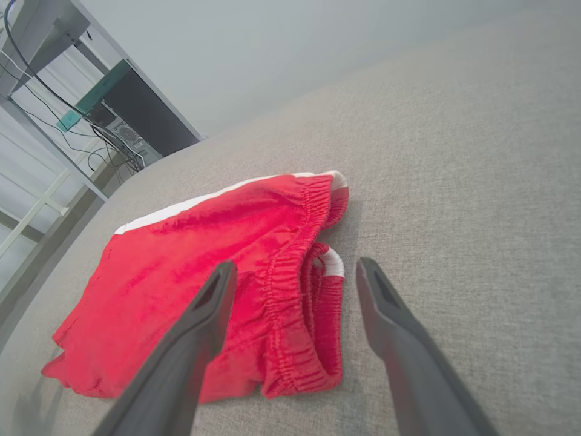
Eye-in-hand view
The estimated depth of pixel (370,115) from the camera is 25 centimetres.
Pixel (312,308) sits 15 centimetres from the camera.
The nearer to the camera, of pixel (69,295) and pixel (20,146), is pixel (69,295).
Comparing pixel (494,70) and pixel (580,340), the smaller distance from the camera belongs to pixel (580,340).
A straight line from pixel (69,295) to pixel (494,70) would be 53 centimetres long.
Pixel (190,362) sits 7 centimetres from the camera.
